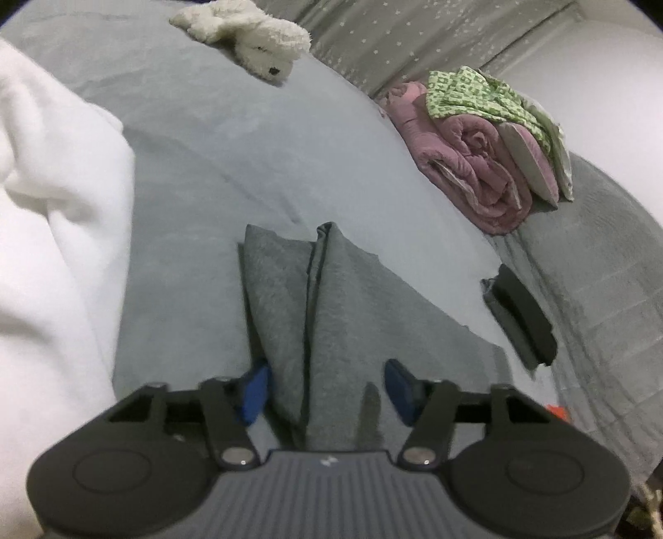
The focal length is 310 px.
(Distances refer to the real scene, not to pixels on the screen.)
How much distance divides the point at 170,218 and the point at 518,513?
188mm

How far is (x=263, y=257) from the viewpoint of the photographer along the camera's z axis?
6.89 inches

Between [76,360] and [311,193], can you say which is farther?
[311,193]

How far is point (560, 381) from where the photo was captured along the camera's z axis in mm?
623

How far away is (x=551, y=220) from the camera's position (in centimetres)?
92.5

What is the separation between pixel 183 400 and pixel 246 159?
218mm

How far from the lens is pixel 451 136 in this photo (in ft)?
2.776

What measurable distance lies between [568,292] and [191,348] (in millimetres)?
1030

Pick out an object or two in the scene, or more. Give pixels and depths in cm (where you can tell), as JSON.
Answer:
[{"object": "green patterned cloth", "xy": [476, 91], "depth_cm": 90.2}, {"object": "large white fabric", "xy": [45, 216]}, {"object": "rolled pink blanket", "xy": [468, 174], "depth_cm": 89.3}, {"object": "grey garment", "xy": [356, 331]}, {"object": "white plush toy", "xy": [252, 37], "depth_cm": 36.6}]

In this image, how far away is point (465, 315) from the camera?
16.12 inches

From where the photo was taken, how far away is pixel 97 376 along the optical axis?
80 mm

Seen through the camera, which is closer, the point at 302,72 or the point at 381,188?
the point at 381,188

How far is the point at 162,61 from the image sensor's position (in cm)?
23.9

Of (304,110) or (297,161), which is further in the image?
(304,110)

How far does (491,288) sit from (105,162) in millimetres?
604

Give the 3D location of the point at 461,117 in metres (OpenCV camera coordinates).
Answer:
(0.421, -0.556, 0.811)

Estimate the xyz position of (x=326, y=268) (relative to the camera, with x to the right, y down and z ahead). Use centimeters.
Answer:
(-0.2, -1.5, 20.1)

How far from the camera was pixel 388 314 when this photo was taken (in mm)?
239
